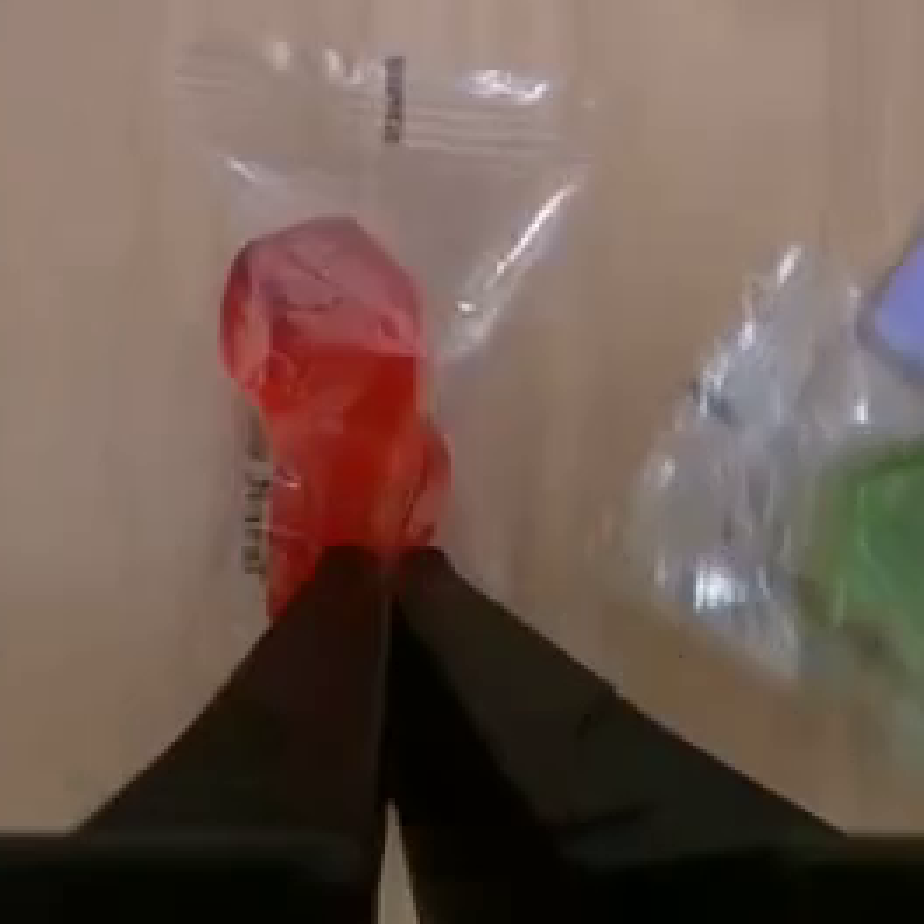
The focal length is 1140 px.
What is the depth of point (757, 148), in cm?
10.9
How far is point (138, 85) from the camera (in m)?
0.115
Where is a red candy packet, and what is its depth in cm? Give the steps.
Position in the image: (400, 176)
Edge pixels: (374, 60), (435, 536)
Size in pixels = √((435 - 374)² + (536 - 60)²) = 480 px
Actual size ≈ 4.7 cm
Depth = focal length × actual size / size in pixels = 1140 × 4.7 / 480 = 11.2 cm
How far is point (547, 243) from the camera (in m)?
0.111
